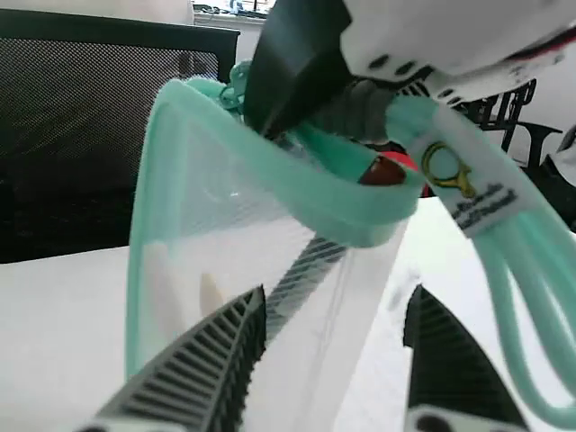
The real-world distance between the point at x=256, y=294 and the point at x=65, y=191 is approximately 645mm.
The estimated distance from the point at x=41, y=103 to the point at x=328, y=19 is 620mm.
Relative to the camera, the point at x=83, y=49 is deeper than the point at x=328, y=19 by 471mm.
